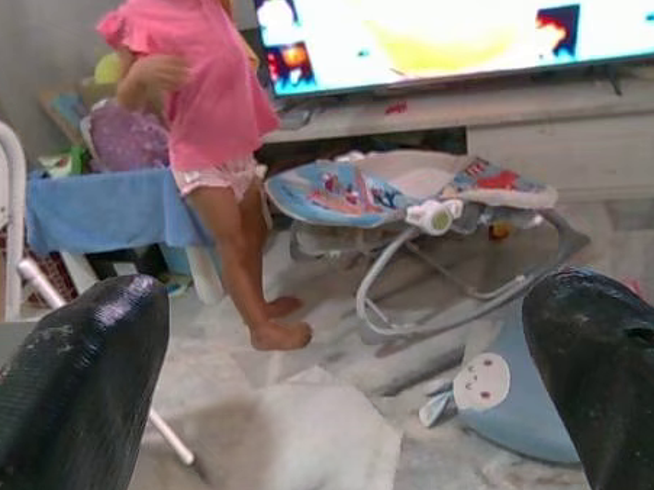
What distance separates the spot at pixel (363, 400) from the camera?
About 1198 mm from the camera.

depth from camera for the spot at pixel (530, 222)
It's 1356 mm away.

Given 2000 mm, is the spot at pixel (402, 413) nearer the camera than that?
Yes

